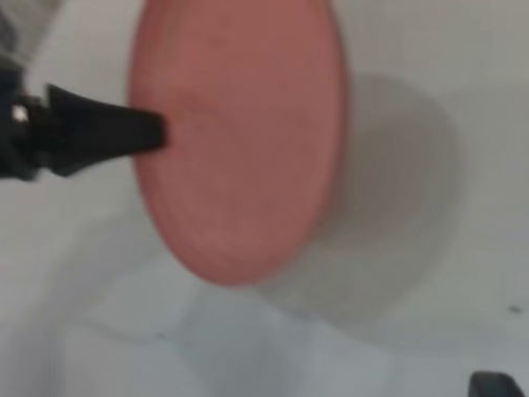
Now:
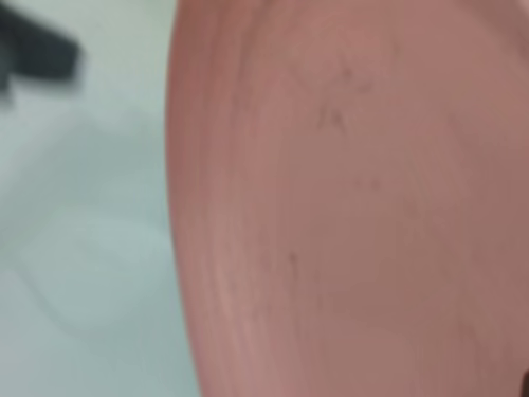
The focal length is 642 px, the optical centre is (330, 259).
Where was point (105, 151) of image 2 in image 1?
[165, 258]
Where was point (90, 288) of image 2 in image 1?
[168, 375]
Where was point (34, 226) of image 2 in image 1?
[111, 330]
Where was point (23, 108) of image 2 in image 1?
[87, 232]
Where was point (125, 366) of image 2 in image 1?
out of view
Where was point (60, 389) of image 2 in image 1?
out of view
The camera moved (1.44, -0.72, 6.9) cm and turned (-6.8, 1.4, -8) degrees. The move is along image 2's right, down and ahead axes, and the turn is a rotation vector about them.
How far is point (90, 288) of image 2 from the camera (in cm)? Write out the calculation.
In image 1: (168, 375)
Lens distortion: small
Corrected for the turn = (168, 375) rotated by (6.8, -1.4, 8) degrees = (144, 274)
Shift in x = 144 - 90 = 54 px
Pixels from centre = 144 - 330 = -186 px
Depth = (focal length * move right - pixels from centre * move ahead) / shift = (642 * 1.44 - (-186) * 6.9) / 54 = (924.48 - (-1283.4)) / 54 = 2207.88 / 54 = 40.9 cm
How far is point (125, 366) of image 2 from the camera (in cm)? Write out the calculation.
In image 1: out of view, so can't triangulate
Depth: about 37.7 cm
